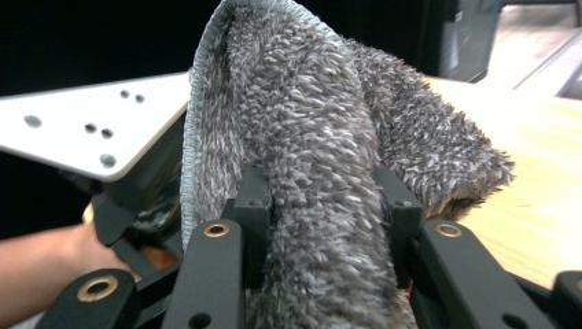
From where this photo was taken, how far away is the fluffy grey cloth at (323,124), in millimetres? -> 86
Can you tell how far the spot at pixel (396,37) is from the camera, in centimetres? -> 131.4
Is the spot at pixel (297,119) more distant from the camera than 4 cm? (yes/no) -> Yes.
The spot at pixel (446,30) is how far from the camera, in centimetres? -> 128.4
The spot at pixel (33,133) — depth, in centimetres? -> 11.2
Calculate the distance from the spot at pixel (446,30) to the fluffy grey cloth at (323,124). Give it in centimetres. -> 148.5
